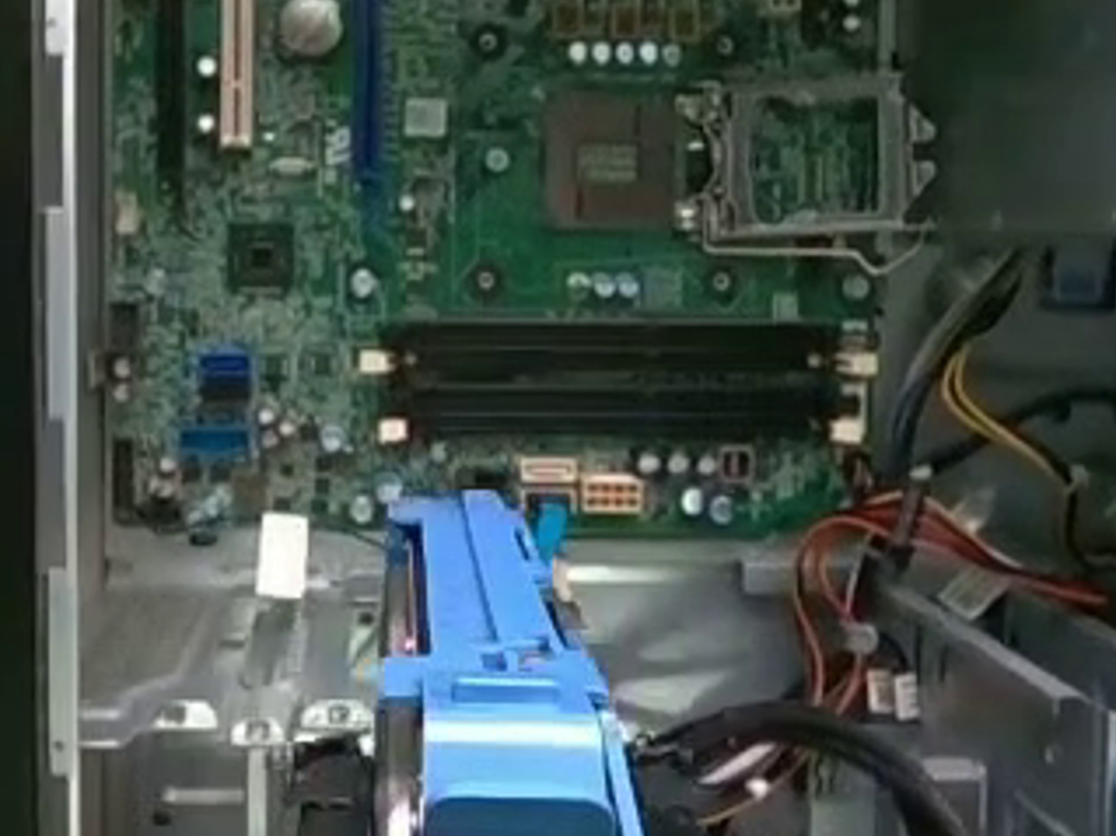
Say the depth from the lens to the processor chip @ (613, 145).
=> roughly 0.435 m
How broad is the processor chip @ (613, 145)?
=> roughly 0.040 m
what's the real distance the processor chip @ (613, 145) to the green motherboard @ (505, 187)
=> roughly 0.036 m
